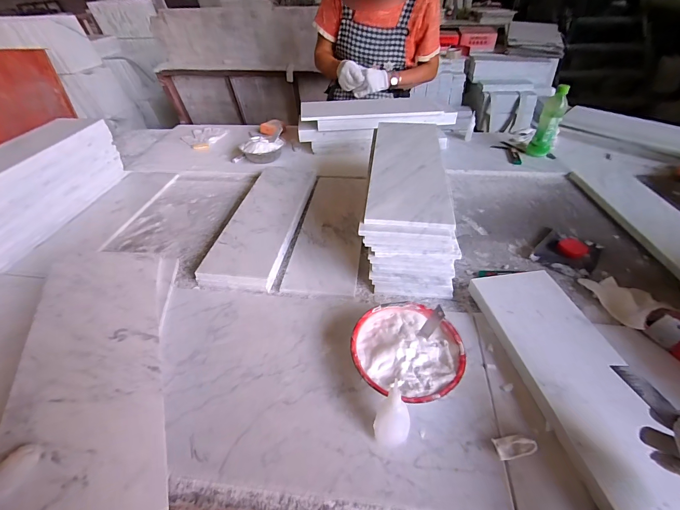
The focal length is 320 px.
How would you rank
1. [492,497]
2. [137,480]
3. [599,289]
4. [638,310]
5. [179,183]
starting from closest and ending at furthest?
[137,480]
[492,497]
[638,310]
[599,289]
[179,183]

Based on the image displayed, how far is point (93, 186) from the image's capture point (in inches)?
37.11

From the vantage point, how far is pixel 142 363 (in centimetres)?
44.9

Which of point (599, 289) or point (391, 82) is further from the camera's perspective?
point (391, 82)

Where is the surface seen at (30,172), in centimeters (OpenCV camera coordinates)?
(-75.2, -20.1, 77.8)

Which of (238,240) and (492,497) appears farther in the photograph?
(238,240)

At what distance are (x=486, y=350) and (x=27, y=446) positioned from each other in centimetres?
59.9

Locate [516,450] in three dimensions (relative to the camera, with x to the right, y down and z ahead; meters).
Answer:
(0.232, 0.257, 0.420)

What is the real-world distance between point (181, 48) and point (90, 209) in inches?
65.03

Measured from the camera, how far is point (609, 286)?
611 millimetres

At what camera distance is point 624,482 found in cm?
37.5

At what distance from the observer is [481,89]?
212.8cm

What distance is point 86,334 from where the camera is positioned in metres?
0.460

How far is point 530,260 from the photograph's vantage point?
70.6 centimetres

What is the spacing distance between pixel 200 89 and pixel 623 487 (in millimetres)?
2589

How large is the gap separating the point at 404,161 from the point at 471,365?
43.7 centimetres

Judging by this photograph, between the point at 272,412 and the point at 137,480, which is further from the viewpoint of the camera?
the point at 272,412

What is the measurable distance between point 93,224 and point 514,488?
1048 millimetres

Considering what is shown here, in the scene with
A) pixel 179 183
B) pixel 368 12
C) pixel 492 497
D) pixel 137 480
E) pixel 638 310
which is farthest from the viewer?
pixel 368 12

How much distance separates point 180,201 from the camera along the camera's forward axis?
2.987 feet

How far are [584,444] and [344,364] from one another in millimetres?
325

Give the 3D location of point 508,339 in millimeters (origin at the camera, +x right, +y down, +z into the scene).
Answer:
(275, 139, 523)

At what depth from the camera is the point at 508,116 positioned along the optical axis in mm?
2024
